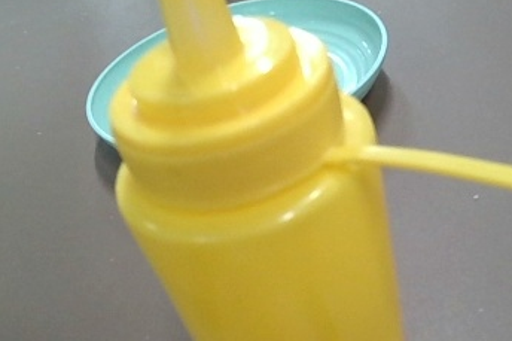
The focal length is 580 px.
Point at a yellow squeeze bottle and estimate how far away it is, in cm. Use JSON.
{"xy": [264, 238], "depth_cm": 8.7}
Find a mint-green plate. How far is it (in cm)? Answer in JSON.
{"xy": [353, 32], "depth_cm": 39.4}
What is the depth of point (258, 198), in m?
0.085
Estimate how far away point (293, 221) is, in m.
0.087
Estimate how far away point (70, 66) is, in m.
0.487
